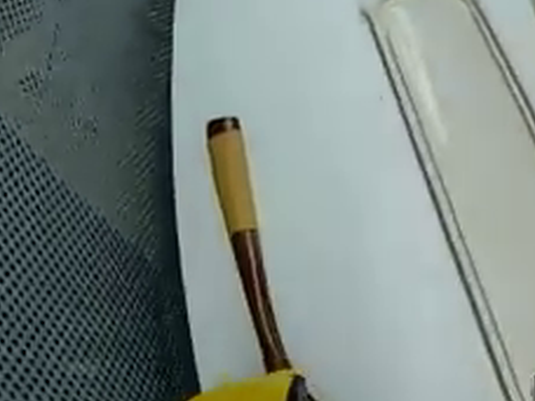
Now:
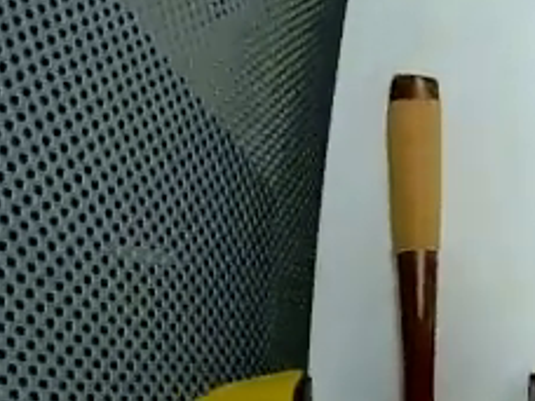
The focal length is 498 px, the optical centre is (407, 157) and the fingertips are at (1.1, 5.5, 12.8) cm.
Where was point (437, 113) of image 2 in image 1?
[241, 138]
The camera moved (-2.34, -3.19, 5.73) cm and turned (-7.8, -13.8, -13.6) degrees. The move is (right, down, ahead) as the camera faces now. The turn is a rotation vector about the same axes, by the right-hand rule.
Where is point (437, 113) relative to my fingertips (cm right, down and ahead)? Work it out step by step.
Same point in image 1: (241, 138)
Lens distortion: small
Corrected for the turn = (241, 138) rotated by (7.8, 13.8, 13.6) degrees = (381, 48)
Shift in y = 48 − 113 = -65 px
Pixels from centre = 48 − 157 = -109 px
Depth = (focal length × move down − pixels from centre × move ahead) ÷ shift = (498 × (-3.19) − (-109) × 5.73) ÷ (-65) = (-1588.62 − (-624.57)) ÷ (-65) = -964.05 ÷ (-65) = 14.8 cm
Right of the camera = (x − centre x) × depth ÷ focal length = (437 − 407) × 14.8 ÷ 498 = 0.9 cm
Down from the camera = (y − centre y) × depth ÷ focal length = (113 − 157) × 14.8 ÷ 498 = -1.3 cm
From the fingertips = (right, down, depth) − fingertips = (0.9, -1.3, 14.8) − (1.1, 5.5, 12.8) = (-0.2, -6.8, 2.0) cm
Would the fingertips close on that exact spot? no
